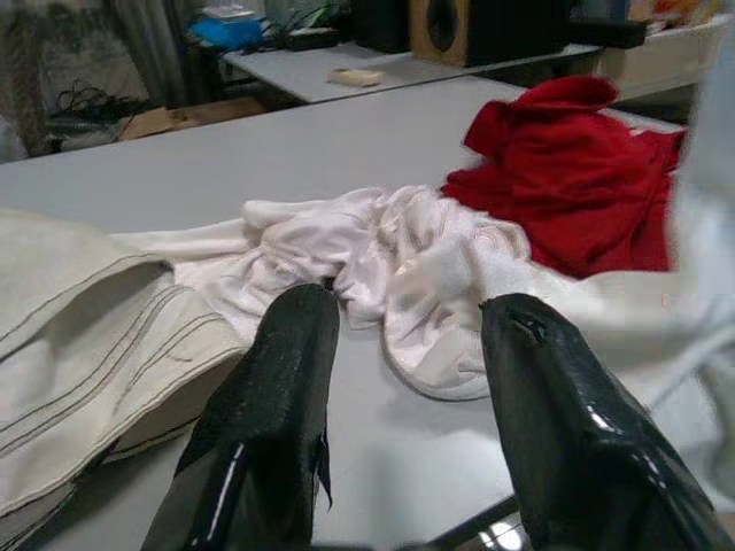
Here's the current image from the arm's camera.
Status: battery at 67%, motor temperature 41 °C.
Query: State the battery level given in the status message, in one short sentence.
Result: The battery level is 67%.
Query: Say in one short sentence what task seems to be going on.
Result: The robot seems to be handling or sorting clothes on a table.
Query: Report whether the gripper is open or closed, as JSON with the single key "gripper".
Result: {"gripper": "open"}
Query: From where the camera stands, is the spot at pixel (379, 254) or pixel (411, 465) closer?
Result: pixel (411, 465)
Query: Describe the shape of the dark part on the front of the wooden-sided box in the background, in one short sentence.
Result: It is round.
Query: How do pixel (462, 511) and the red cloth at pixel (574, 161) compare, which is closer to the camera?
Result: The nearer one is pixel (462, 511).
